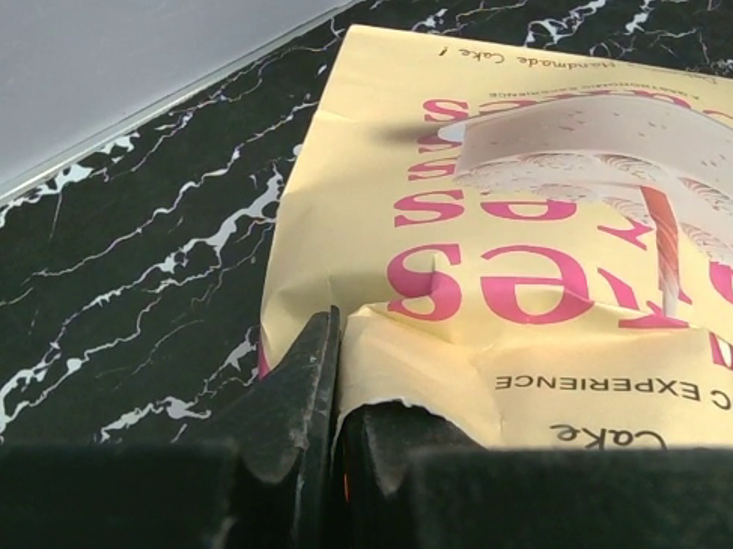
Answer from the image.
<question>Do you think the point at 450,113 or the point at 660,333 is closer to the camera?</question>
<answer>point at 660,333</answer>
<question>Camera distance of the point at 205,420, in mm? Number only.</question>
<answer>300</answer>
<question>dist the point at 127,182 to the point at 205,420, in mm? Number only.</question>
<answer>153</answer>
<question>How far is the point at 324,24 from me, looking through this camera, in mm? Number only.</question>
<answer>460</answer>
